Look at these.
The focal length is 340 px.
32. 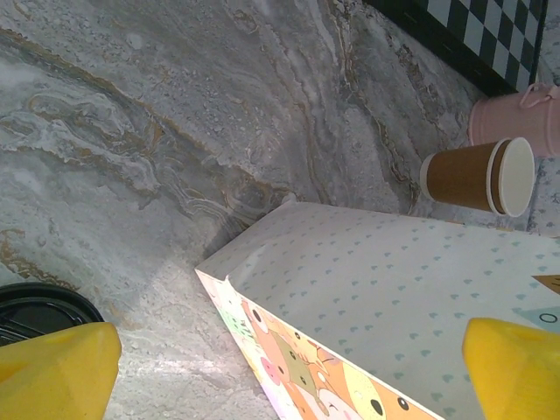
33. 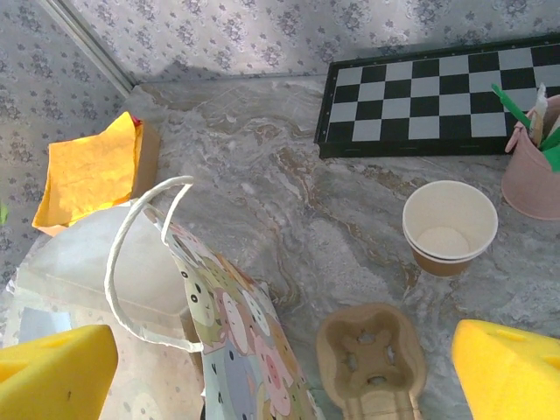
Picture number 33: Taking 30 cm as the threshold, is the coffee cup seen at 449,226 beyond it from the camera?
Yep
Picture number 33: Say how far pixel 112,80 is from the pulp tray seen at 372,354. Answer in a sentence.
I get 86.9 cm.
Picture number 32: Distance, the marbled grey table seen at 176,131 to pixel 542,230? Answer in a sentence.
I'd say 79.9 cm.
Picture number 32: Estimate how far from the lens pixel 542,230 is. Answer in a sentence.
I'd say 72.9 cm.
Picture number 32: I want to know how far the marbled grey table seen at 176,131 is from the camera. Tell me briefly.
Maybe 25.8 cm.
